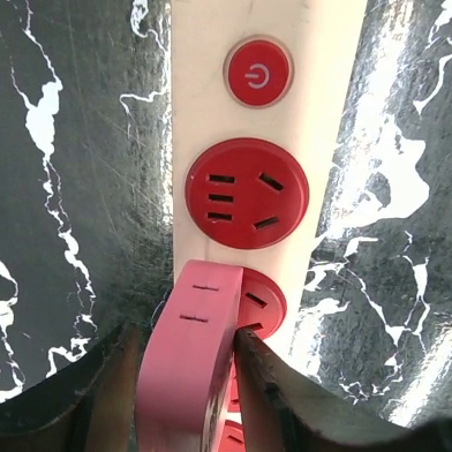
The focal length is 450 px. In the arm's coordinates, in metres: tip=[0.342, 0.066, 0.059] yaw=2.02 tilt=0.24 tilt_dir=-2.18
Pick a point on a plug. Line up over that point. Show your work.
Plug: pixel (188, 394)
Going straight down, the gripper lands at: (186, 335)
Error right in the image ≈ 0.006 m
Error up in the image ≈ 0.018 m (as if seen from straight overhead; perspective puts the point's pixel below the landing spot)
Image right, in the arm's axes = (cos(yaw), sin(yaw)) = (cos(2.02), sin(2.02)) = (-0.434, 0.901)
Image up, in the arm's axes = (-sin(yaw), cos(yaw)) = (-0.901, -0.434)
Move = error right * image right + error up * image up = 0.006 * (-0.434, 0.901) + 0.018 * (-0.901, -0.434) = (-0.019, -0.002) m
Goal = tip + move = (0.342, 0.066) + (-0.019, -0.002) = (0.323, 0.064) m
Distance to move = sqrt((-0.019)^2 + (-0.002)^2) = 0.019 m
Lined up already (within 0.02 m)? 0.019 < 0.02, so yes
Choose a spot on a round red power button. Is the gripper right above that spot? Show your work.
Round red power button: pixel (258, 73)
Going straight down, the gripper lands at: (186, 335)
Error right in the image ≈ 0.015 m
Error up in the image ≈ 0.080 m
Image right, in the arm's axes = (cos(yaw), sin(yaw)) = (cos(2.02), sin(2.02)) = (-0.434, 0.901)
Image up, in the arm's axes = (-sin(yaw), cos(yaw)) = (-0.901, -0.434)
Move = error right * image right + error up * image up = 0.015 * (-0.434, 0.901) + 0.080 * (-0.901, -0.434) = (-0.079, -0.021) m
Goal = tip + move = (0.342, 0.066) + (-0.079, -0.021) = (0.263, 0.045) m
Distance to move = sqrt((-0.079)^2 + (-0.021)^2) = 0.082 m
Lined up (within 0.02 m)? 0.082 >= 0.02, so no
